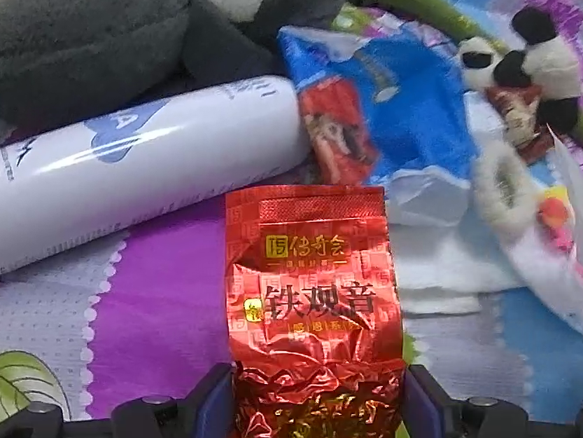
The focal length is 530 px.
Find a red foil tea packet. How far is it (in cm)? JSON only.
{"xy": [315, 334], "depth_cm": 15.3}
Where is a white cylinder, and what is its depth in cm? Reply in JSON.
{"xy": [43, 195], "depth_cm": 21.7}
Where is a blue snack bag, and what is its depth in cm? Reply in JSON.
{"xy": [382, 106], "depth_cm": 30.9}
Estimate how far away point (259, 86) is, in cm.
28.6
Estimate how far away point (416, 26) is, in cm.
45.3
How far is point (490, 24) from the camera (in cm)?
49.2
